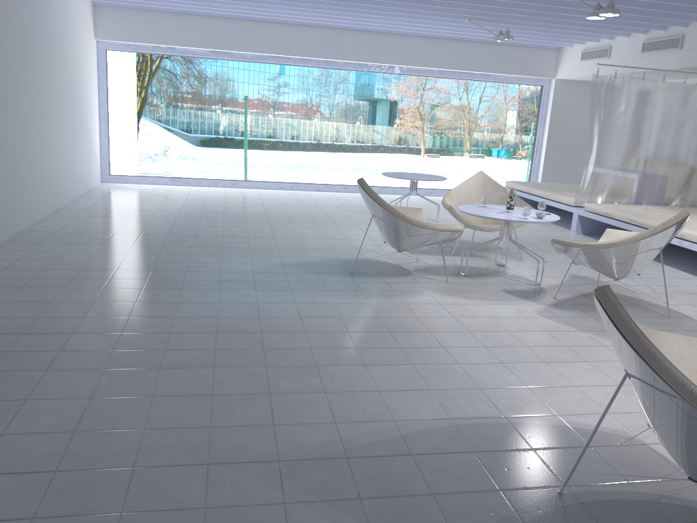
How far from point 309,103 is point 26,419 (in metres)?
9.20

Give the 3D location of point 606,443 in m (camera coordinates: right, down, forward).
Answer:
(1.05, 0.74, 2.46)

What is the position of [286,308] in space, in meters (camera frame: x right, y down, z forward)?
(-0.39, 0.30, 3.85)

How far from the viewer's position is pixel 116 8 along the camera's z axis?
8.33 m

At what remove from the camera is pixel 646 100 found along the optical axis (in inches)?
279

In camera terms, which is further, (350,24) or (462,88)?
(462,88)

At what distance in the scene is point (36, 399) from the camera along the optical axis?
2.50 metres

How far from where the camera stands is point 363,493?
2.03m

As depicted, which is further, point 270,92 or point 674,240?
point 270,92

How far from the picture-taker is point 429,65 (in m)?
9.32

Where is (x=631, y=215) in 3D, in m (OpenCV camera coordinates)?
(2.96, -0.48, 6.31)

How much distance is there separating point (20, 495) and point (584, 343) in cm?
298

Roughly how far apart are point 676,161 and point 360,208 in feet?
13.0

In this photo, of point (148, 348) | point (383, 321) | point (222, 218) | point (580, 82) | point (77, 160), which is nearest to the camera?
point (148, 348)

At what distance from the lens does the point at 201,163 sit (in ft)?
35.3

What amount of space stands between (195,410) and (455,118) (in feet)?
32.5

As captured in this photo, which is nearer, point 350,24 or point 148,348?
point 148,348

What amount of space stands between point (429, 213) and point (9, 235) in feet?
16.4

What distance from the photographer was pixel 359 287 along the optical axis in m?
4.43

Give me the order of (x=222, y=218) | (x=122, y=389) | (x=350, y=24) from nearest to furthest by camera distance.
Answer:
(x=122, y=389) < (x=222, y=218) < (x=350, y=24)

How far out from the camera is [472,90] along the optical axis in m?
11.3

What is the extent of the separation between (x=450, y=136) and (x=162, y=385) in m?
9.68

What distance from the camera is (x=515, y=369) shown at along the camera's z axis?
314 cm
